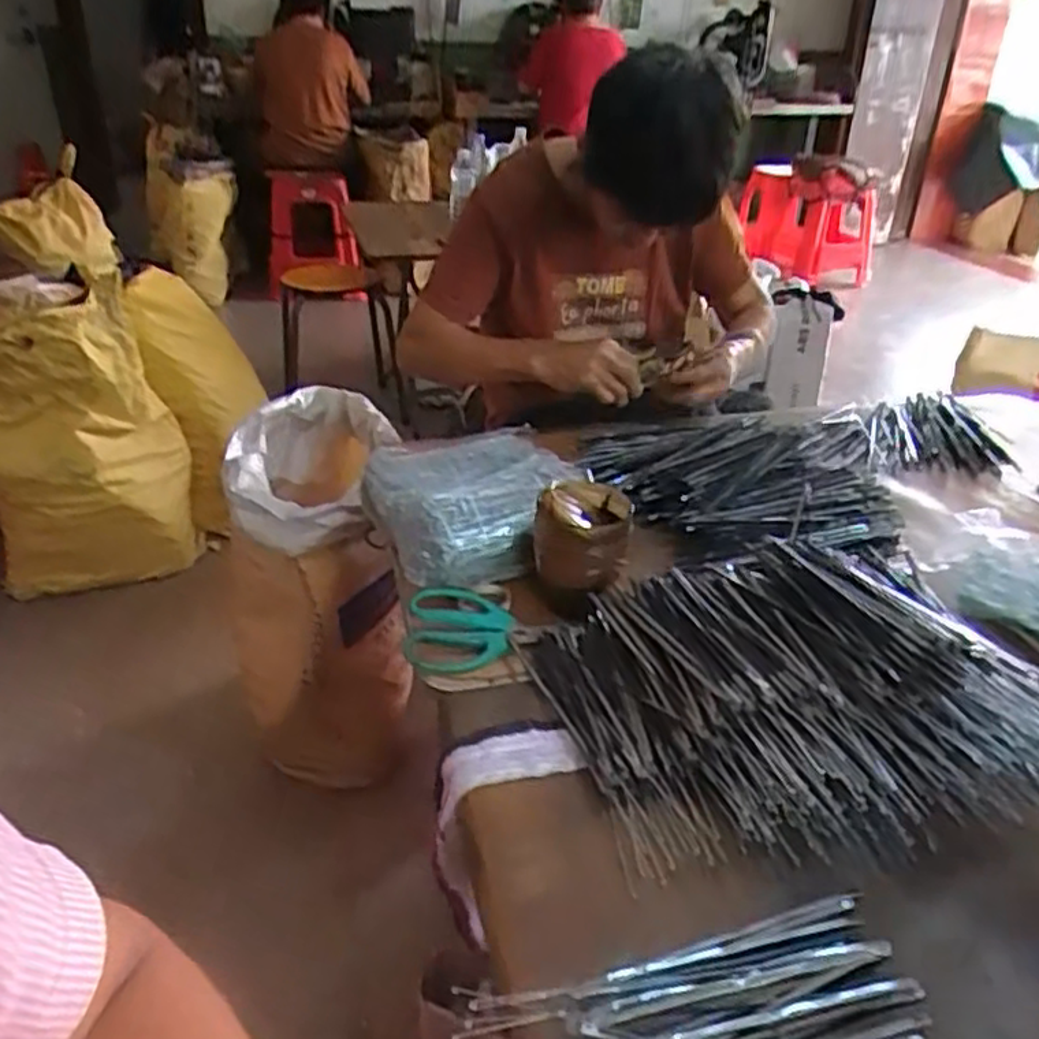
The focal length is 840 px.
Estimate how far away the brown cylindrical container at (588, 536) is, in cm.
76.4
